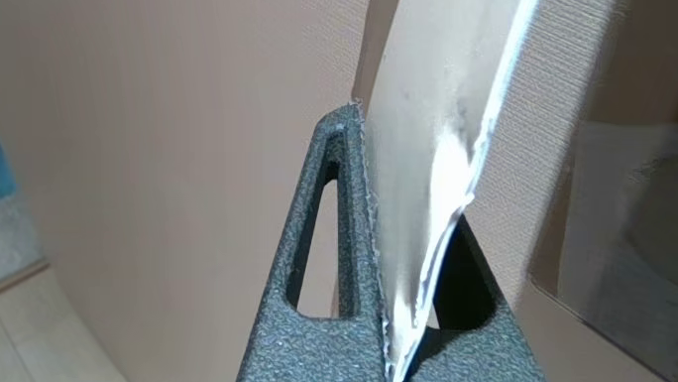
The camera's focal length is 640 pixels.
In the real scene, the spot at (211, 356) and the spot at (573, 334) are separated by 44 cm, point to point.
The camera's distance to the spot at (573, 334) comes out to 22 cm.
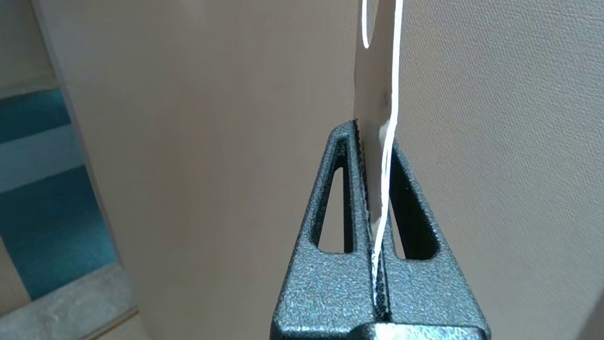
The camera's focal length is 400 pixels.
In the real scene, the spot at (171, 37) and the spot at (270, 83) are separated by 16 cm, point to point.
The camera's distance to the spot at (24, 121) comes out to 213 cm.
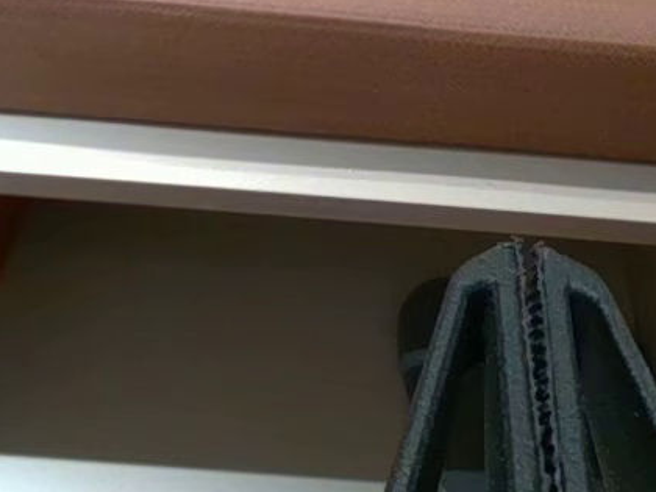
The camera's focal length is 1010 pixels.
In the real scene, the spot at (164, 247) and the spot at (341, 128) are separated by 49 cm, point to point.
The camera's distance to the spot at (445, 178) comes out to 63 cm.
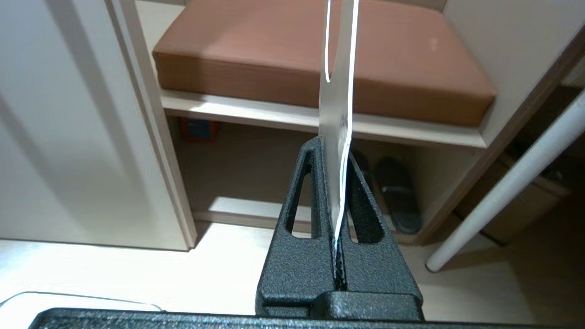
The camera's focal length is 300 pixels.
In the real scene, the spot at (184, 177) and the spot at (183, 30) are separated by 46 cm, point to point.
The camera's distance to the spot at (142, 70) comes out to 45 cm.
